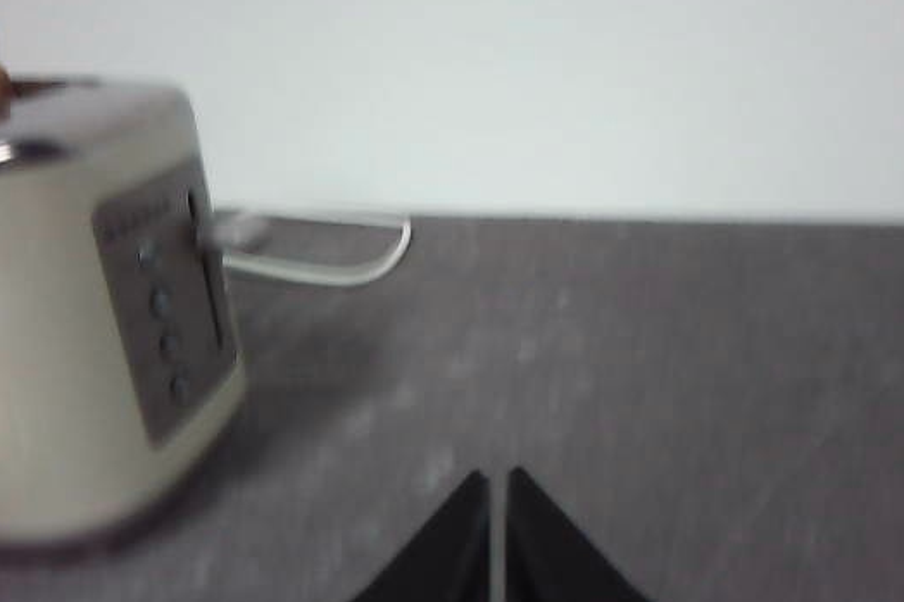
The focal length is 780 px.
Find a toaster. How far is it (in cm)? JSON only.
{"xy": [87, 364], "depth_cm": 29.2}
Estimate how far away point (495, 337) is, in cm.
51.0
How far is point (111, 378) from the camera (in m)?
0.302
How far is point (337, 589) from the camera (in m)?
0.312
